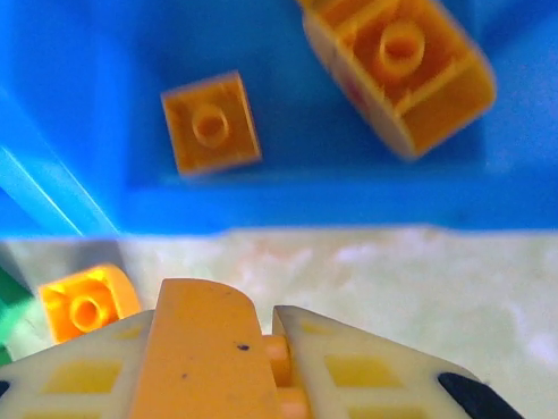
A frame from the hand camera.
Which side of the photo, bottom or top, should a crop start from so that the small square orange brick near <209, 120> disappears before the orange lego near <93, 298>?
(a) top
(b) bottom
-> a
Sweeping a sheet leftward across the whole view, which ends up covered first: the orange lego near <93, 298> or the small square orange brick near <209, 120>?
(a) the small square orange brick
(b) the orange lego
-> a
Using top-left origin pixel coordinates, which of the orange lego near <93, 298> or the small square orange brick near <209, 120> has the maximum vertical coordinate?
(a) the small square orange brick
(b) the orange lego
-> b
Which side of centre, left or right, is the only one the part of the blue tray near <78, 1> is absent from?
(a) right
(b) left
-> a
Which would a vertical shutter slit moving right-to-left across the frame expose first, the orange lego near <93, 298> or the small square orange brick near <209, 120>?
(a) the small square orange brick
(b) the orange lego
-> a
